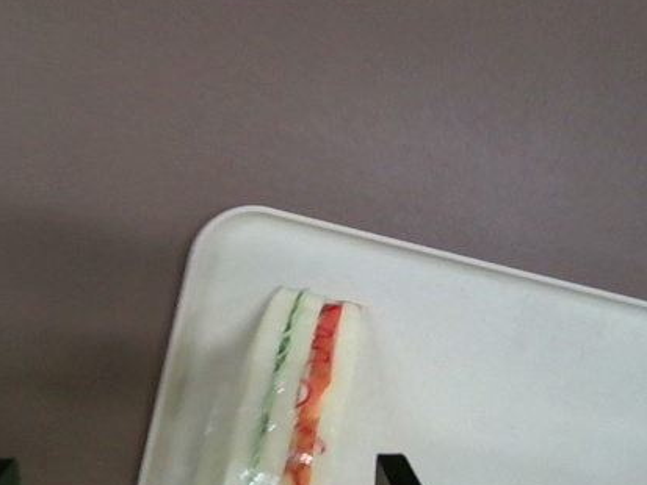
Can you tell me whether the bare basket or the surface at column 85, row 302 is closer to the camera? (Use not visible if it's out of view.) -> not visible
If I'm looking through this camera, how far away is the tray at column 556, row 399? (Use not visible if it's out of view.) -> approximately 13.8 inches
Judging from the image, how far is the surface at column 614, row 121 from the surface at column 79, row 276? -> approximately 11.9 inches
